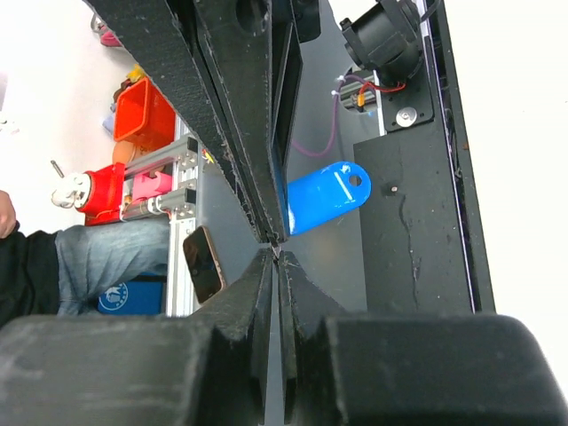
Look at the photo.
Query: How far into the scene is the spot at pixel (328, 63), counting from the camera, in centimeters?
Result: The camera is 61.3 centimeters from the spot at pixel (328, 63).
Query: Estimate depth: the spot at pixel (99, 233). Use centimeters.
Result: Close to 91.3 centimeters.
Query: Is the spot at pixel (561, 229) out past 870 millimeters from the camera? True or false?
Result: False
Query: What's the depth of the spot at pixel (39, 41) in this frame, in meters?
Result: Roughly 2.078 meters from the viewpoint.
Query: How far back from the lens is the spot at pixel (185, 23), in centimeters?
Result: I'd say 8.9 centimeters.
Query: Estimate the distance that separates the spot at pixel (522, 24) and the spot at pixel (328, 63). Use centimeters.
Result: Roughly 28.4 centimeters in a straight line.
